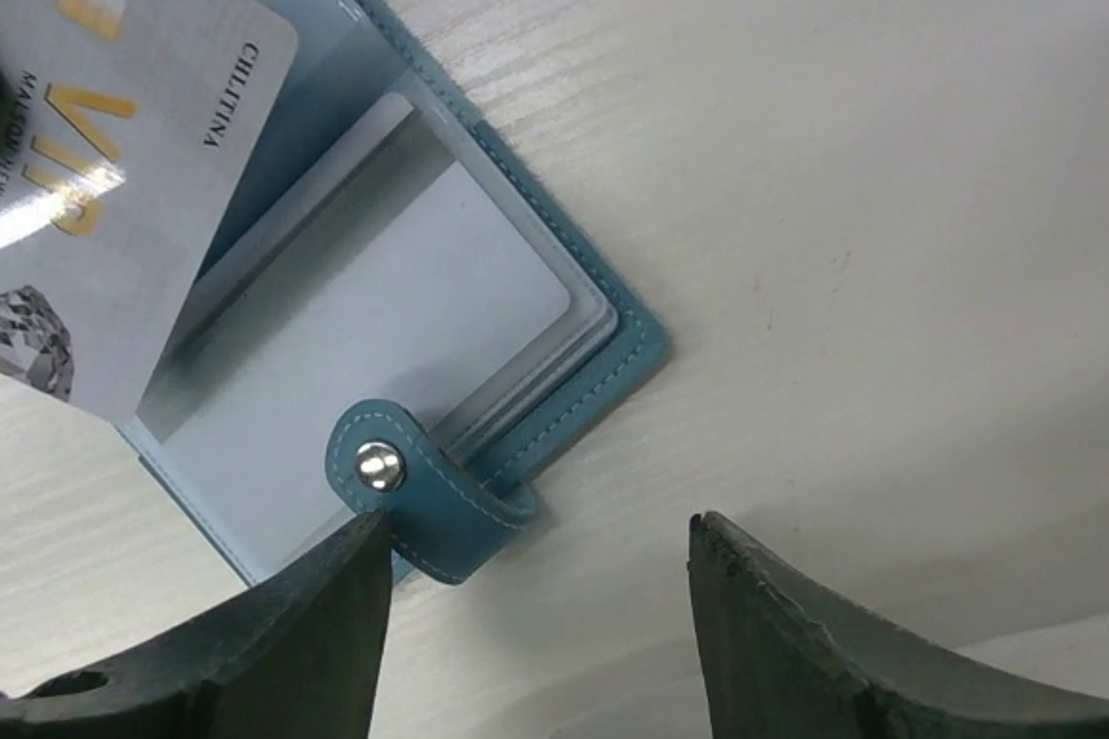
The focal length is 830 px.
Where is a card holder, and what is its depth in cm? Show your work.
Position in the image: (417, 335)
Opposite edges: (139, 452), (501, 141)
Span in pixels = √((501 − 139)² + (452 − 141)²) = 477 px
Real span ≈ 9.9 cm
Distance from the camera = focal length × real span / span in pixels = 830 × 9.9 / 477 = 17.2 cm
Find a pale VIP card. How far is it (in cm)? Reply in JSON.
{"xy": [29, 260], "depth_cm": 13.8}
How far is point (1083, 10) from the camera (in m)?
0.15
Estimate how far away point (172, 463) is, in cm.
17.2
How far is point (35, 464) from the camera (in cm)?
18.7
